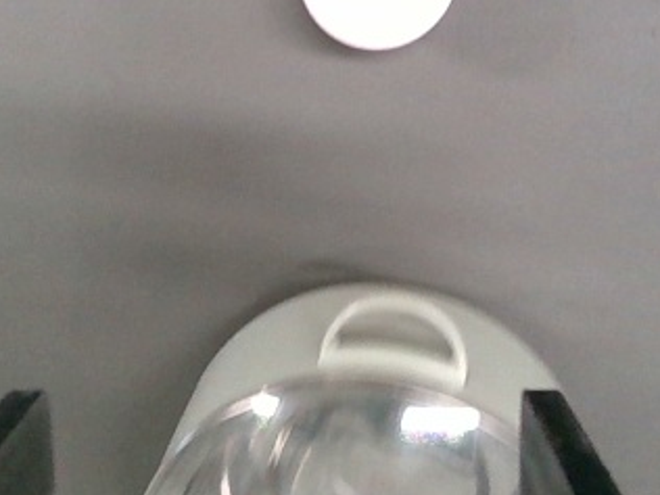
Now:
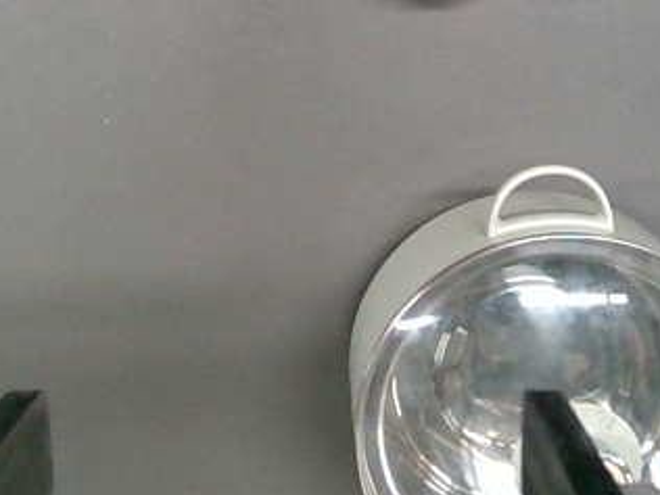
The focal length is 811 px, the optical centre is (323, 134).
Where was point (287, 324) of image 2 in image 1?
[131, 365]
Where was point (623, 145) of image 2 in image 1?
[535, 250]
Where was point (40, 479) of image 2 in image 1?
on the gripper
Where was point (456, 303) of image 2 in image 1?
[299, 395]
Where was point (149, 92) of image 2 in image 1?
[15, 90]
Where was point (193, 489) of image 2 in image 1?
out of view
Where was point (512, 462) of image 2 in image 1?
out of view
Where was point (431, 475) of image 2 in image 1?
out of view
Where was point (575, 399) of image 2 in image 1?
out of view
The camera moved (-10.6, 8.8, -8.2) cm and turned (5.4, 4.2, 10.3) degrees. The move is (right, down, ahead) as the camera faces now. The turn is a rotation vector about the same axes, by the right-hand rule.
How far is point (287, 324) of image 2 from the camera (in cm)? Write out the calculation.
In image 1: (131, 365)
Lens distortion: small
Corrected for the turn = (131, 365) rotated by (-5.4, -4.2, -10.3) degrees = (114, 493)
Shift in x = 114 - 287 = -173 px
Pixels from centre = 114 - 323 = -209 px
Depth = (focal length * move right - pixels from centre * move ahead) / shift = (811 * (-10.6) - (-209) * (-8.2)) / (-173) = (-8596.6 - 1713.8) / (-173) = -10310.4 / (-173) = 59.6 cm
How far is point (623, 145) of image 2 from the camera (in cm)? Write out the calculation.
In image 1: (535, 250)
Lens distortion: small
Corrected for the turn = (535, 250) rotated by (-5.4, -4.2, -10.3) degrees = (500, 291)
Shift in y = 291 - 145 = 146 px
Pixels from centre = 291 - 134 = 157 px
Depth = (focal length * move down - pixels from centre * move ahead) / shift = (811 * 8.8 - 157 * (-8.2)) / 146 = (7136.8 - (-1287.4)) / 146 = 8424.2 / 146 = 57.7 cm
